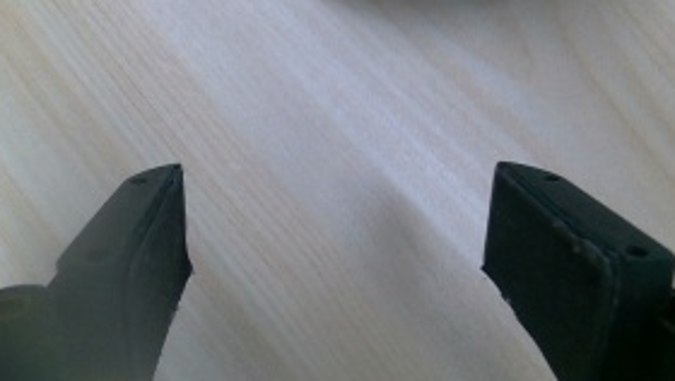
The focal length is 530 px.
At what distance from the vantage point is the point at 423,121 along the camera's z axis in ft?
0.491

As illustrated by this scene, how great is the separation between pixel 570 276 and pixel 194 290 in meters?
0.098

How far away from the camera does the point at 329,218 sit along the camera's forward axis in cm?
14.7

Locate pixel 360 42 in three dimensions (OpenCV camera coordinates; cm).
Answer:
(0.6, -4.2, 14.9)

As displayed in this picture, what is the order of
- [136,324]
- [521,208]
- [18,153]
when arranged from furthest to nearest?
[18,153] > [521,208] > [136,324]

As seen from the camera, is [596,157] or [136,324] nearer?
[136,324]

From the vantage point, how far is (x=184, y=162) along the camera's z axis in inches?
5.68

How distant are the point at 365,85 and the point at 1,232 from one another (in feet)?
0.364

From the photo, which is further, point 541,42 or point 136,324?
point 541,42

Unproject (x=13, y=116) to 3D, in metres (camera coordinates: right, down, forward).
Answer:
(-0.093, -0.021, 0.141)

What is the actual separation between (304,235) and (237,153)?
0.097 feet

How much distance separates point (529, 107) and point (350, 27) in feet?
0.181

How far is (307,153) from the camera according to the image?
0.147m

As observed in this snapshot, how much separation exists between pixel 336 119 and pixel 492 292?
6.4cm

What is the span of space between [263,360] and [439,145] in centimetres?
7.7

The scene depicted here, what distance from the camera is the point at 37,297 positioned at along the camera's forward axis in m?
0.064

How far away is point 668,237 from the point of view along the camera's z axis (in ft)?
0.503

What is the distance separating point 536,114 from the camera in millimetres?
152

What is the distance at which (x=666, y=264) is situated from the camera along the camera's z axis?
0.070m

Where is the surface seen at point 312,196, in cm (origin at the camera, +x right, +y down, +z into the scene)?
(-0.7, 0.2, 14.6)

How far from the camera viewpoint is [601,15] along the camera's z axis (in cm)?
15.5

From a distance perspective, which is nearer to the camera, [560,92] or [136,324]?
[136,324]

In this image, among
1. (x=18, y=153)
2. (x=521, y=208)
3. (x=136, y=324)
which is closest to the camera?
(x=136, y=324)
